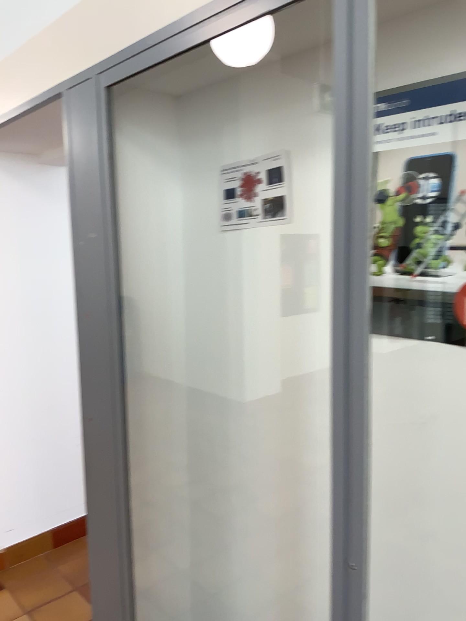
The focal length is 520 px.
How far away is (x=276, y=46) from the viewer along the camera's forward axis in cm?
141

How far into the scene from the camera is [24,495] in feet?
9.07

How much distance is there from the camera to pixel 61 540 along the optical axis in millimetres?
2904

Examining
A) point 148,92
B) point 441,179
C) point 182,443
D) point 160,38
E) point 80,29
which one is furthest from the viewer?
point 182,443

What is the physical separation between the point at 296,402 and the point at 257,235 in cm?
53

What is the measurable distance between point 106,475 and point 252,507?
50cm

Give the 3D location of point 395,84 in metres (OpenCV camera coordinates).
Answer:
(0.39, -0.53, 1.24)

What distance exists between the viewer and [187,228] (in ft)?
6.09

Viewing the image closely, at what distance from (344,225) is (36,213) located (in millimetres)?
2191

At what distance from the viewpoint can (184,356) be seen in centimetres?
190

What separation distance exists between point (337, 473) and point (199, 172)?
1177 mm

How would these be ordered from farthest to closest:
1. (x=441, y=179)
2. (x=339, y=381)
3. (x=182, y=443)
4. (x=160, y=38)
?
1. (x=182, y=443)
2. (x=160, y=38)
3. (x=441, y=179)
4. (x=339, y=381)

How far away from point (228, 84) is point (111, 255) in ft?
2.16

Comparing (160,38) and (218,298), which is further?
(218,298)

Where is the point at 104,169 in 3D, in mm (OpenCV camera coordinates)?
(-382, -401, 1547)

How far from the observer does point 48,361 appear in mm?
2816

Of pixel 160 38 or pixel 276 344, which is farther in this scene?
pixel 276 344

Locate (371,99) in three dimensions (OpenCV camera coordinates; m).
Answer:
(0.26, -0.38, 0.96)

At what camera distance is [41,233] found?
272 centimetres

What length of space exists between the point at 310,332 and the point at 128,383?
2.15 feet

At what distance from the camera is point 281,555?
5.50 ft

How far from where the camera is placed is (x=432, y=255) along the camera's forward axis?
1.22m

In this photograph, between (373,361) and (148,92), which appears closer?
(373,361)
